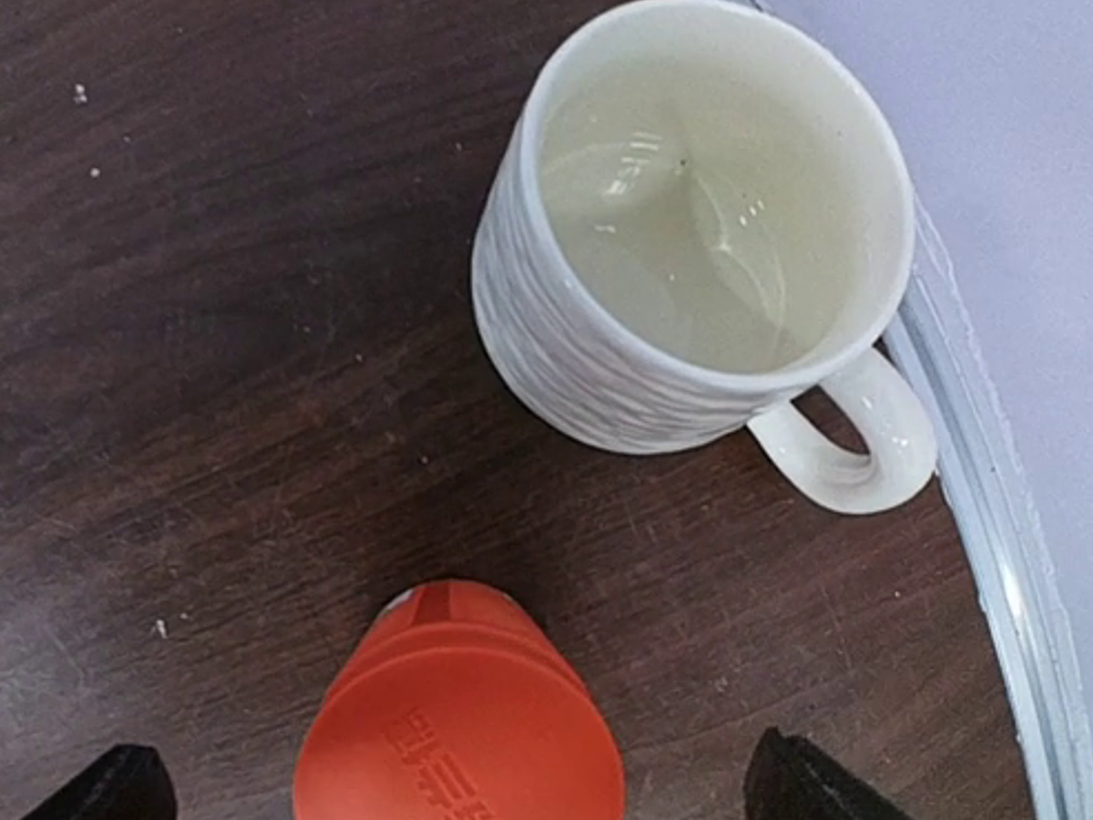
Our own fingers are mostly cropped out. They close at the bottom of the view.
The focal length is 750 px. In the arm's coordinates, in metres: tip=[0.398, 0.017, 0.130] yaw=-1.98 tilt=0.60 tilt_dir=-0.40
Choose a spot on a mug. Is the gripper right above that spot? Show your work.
Mug: at (703, 242)
Spot straight below the gripper: (460, 769)
Error right in the picture ≈ 0.078 m
Error up in the picture ≈ 0.123 m
Picture right, in the arm's axes = (cos(yaw), sin(yaw)) = (cos(-1.98), sin(-1.98)) = (-0.398, -0.917)
Picture up, in the arm's axes = (-sin(yaw), cos(yaw)) = (0.917, -0.398)
Move = error right × picture right + error up × picture up = 0.078 × (-0.398, -0.917) + 0.123 × (0.917, -0.398) = (0.082, -0.120) m
Goal = tip + move = (0.398, 0.017) + (0.082, -0.120) = (0.480, -0.103) m
Length of the move = √(0.082² + (-0.120)²) = 0.145 m
Lined up (within 0.02 m)? 0.145 ≥ 0.02, so no
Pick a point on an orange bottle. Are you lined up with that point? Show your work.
Orange bottle: at (460, 774)
Spot straight below the gripper: (460, 769)
Error right in the picture ≈ 0.000 m
Error up in the picture ≈ -0.001 m
Picture right, in the arm's axes = (cos(yaw), sin(yaw)) = (cos(-1.98), sin(-1.98)) = (-0.398, -0.917)
Picture up, in the arm's axes = (-sin(yaw), cos(yaw)) = (0.917, -0.398)
Move = error right × picture right + error up × picture up = 0.000 × (-0.398, -0.917) + (-0.001) × (0.917, -0.398) = (-0.001, 0.000) m
Goal = tip + move = (0.398, 0.017) + (-0.001, 0.000) = (0.397, 0.017) m
Length of the move = √((-0.001)² + 0.000²) = 0.001 m
Lined up (within 0.02 m)? 0.001 < 0.02, so yes
